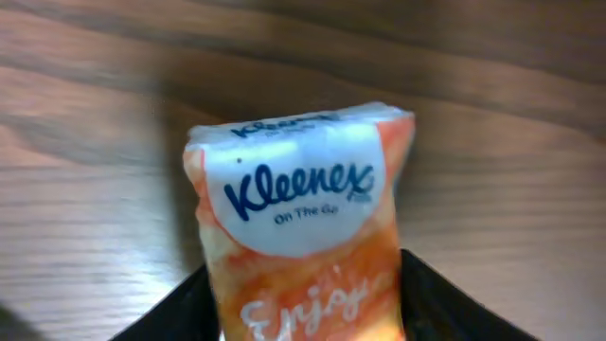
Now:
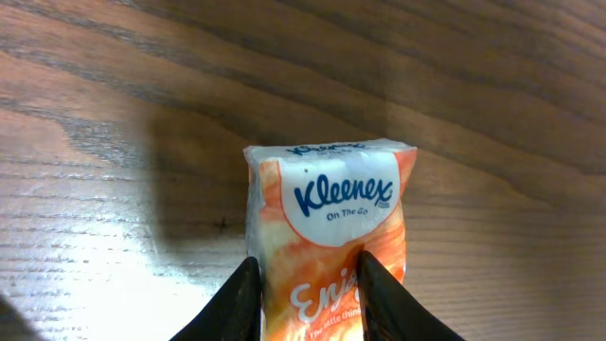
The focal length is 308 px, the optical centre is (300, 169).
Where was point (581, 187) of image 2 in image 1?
out of view
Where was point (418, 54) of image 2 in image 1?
out of view
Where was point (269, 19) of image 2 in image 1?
out of view
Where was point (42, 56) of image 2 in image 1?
out of view
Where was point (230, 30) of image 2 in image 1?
out of view
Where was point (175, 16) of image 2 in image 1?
out of view
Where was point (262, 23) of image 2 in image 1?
out of view
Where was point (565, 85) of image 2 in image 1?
out of view
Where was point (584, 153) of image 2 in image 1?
out of view
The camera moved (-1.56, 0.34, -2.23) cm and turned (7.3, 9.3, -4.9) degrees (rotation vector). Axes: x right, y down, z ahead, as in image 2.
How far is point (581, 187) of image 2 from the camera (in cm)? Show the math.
In image 1: out of view, so can't triangulate
Estimated depth ≈ 16.3 cm
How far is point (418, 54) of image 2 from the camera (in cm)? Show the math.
In image 1: out of view, so can't triangulate
Estimated depth ≈ 12.0 cm
